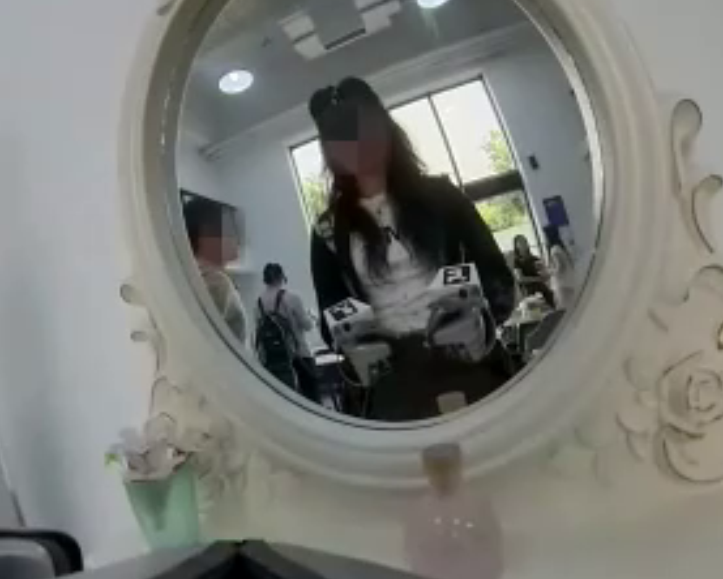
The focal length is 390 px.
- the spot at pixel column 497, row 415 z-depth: 328 millimeters
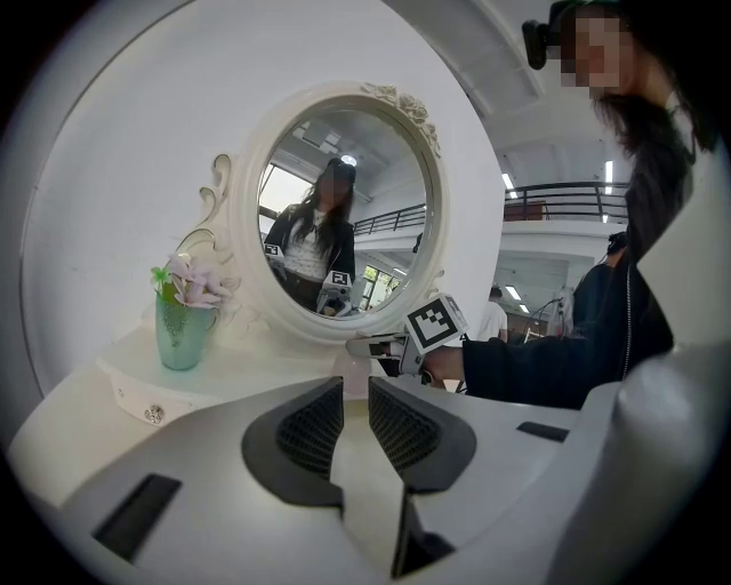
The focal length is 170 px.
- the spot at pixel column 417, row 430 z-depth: 63 millimeters
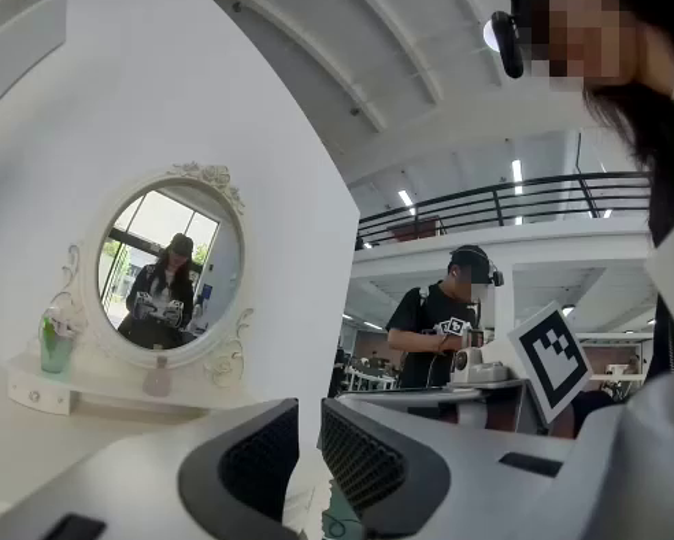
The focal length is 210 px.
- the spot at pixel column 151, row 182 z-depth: 469 millimeters
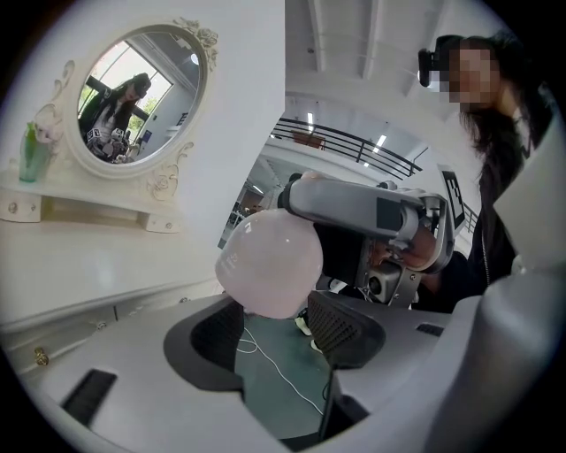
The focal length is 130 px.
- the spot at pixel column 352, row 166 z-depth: 2567 millimeters
